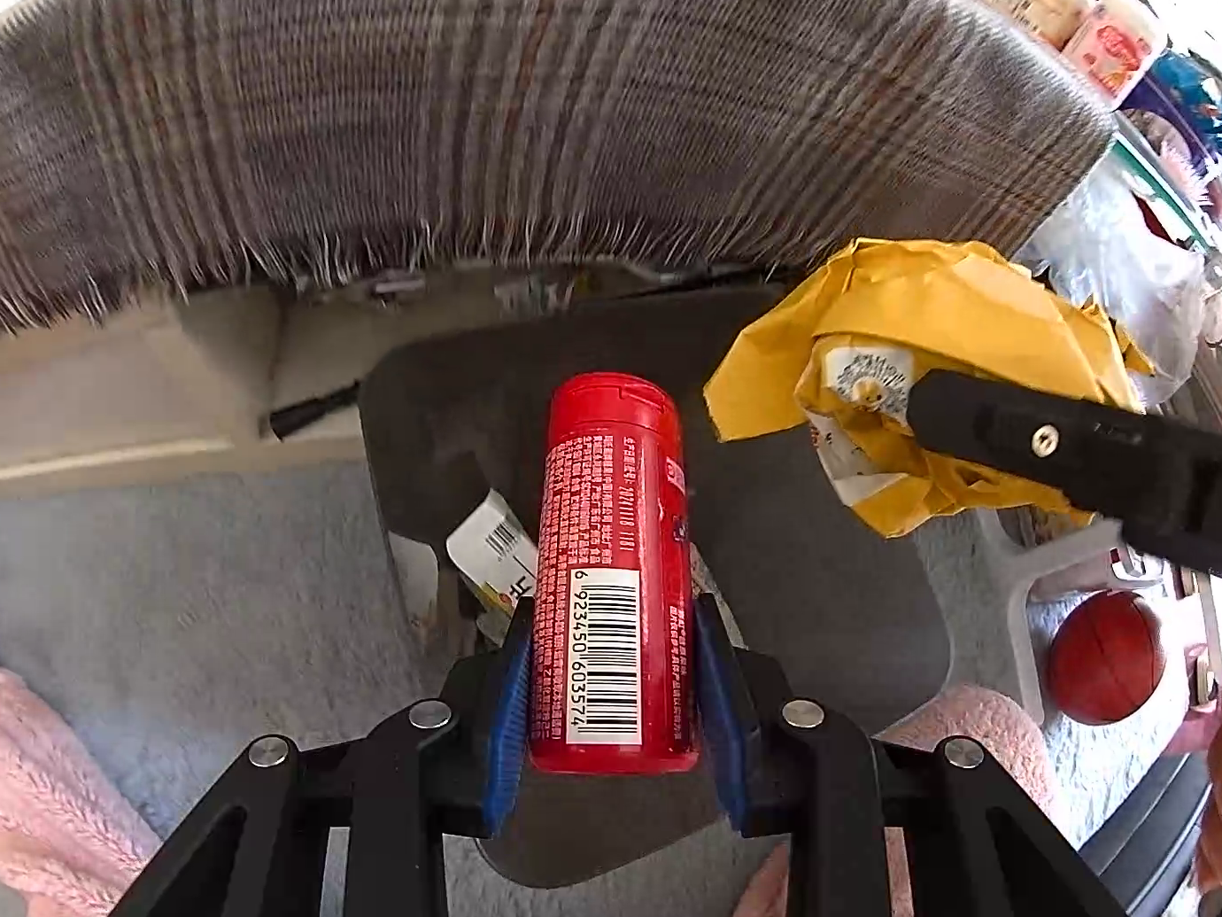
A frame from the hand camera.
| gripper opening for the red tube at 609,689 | 3 centimeters |
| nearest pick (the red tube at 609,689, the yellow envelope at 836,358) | the red tube |
